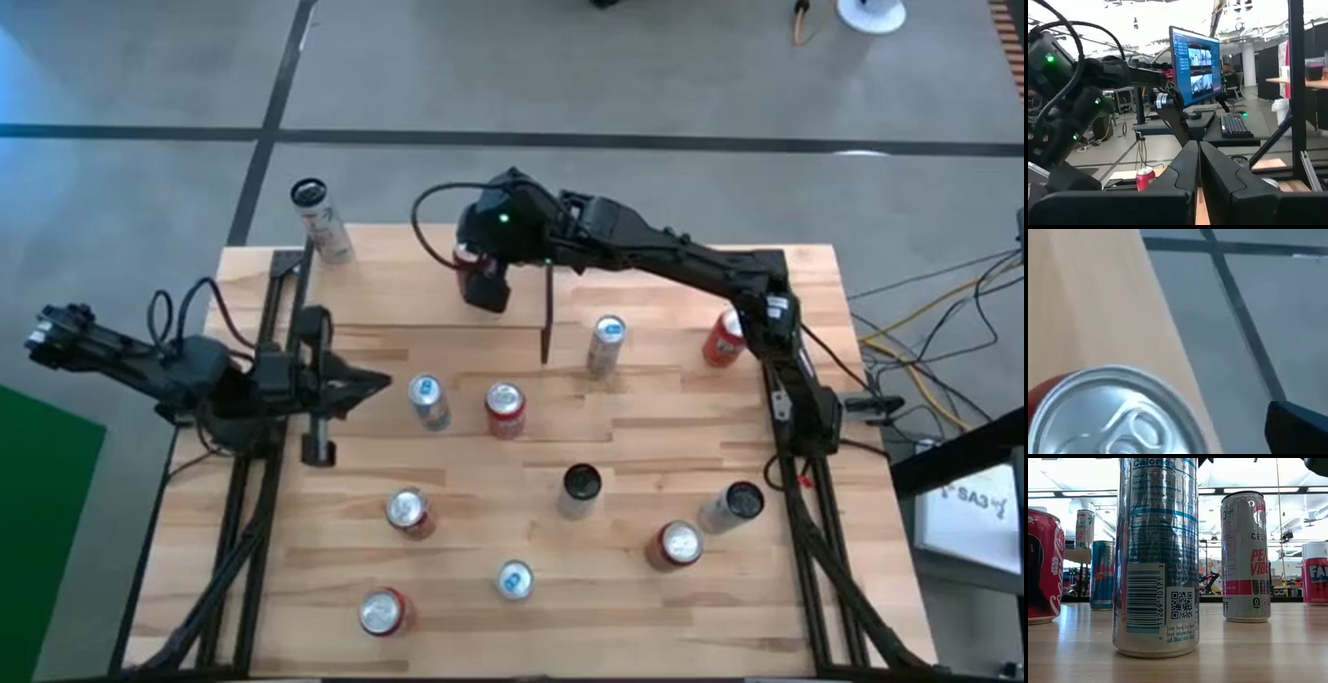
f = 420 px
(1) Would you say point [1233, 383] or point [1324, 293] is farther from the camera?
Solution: Point [1324, 293]
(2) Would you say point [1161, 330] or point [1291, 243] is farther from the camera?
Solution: Point [1291, 243]
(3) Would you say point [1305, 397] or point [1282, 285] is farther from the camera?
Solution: Point [1282, 285]
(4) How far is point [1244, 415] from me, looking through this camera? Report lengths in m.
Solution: 1.60 m
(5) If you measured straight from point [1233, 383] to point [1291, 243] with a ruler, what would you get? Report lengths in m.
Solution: 0.96 m
